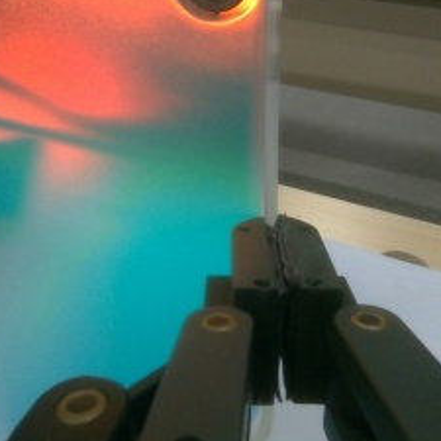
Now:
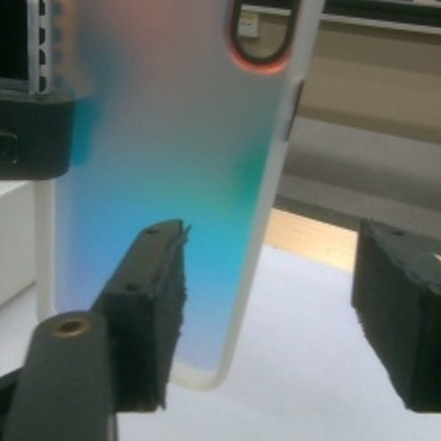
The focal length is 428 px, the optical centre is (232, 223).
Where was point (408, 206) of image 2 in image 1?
[382, 171]
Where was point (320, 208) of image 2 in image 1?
[295, 176]
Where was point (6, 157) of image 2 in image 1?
moved
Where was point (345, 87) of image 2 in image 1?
[318, 50]
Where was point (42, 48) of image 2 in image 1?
moved
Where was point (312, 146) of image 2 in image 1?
[287, 112]
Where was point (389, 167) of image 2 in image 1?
[363, 132]
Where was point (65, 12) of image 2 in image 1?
moved
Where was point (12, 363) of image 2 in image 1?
out of view
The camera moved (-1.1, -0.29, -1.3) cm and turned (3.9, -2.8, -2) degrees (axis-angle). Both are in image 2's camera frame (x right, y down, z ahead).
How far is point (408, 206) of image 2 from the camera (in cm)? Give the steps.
Same point in image 1: (382, 171)
Lens distortion: small
Corrected for the turn = (382, 171) rotated by (-3.9, 2.8, 2) degrees = (406, 205)
Disparity in x = 406 - 408 = -2 px, too small to triangulate
Depth ≈ 179.5 cm
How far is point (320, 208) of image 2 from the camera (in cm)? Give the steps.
Same point in image 1: (295, 176)
Lens distortion: small
Corrected for the turn = (295, 176) rotated by (-3.9, 2.8, 2) degrees = (317, 208)
Disparity in x = 317 - 320 = -3 px, too small to triangulate
Depth ≈ 174.7 cm
